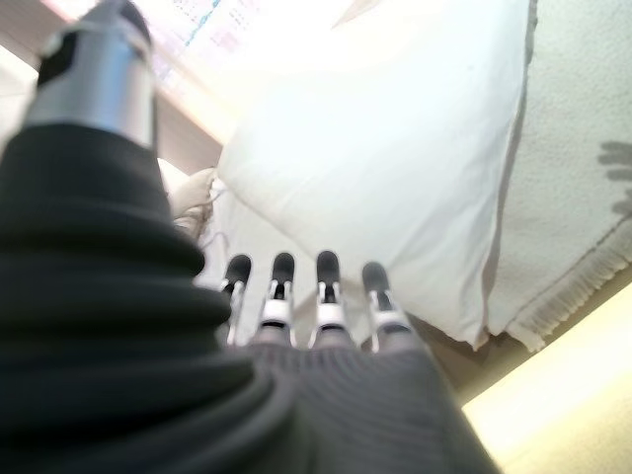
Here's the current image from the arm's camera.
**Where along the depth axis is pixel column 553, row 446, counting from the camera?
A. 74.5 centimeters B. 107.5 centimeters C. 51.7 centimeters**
C

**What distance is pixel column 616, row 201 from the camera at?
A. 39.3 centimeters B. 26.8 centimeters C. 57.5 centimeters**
A

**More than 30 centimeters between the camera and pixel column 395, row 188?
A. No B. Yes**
B

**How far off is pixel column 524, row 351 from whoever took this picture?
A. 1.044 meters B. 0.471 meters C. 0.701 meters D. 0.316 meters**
B

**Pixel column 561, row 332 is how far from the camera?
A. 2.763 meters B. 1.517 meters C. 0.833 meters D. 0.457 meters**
D

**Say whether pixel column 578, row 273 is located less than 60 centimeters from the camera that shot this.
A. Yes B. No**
A

